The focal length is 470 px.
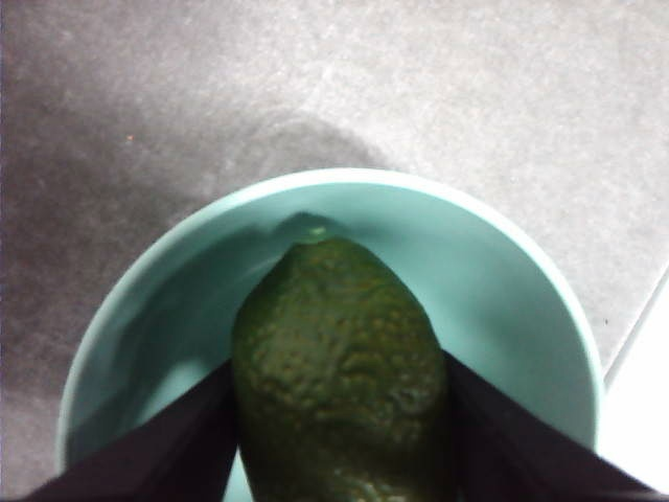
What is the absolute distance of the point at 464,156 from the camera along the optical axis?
16.6cm

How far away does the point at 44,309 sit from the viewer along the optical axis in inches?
5.78

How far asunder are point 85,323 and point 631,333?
19.2 centimetres

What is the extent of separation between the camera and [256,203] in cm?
10.3

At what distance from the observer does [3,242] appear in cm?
14.4

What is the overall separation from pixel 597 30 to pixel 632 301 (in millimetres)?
100

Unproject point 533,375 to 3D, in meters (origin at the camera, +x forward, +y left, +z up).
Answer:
(0.129, -0.052, -0.034)

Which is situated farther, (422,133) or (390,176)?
(422,133)

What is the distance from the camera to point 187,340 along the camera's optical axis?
13.5 centimetres

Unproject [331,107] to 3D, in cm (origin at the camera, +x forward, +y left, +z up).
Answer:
(15.9, 0.3, 4.8)

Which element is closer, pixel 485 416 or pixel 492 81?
pixel 485 416

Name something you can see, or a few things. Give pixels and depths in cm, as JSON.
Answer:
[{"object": "avocado", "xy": [339, 367], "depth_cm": 8.8}]

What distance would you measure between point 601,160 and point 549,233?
3.3cm

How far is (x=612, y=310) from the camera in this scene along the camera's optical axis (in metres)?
0.177

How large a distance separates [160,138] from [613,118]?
15.9 centimetres

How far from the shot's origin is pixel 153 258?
3.85 inches

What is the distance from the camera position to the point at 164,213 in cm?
15.1

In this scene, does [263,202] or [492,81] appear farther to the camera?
[492,81]
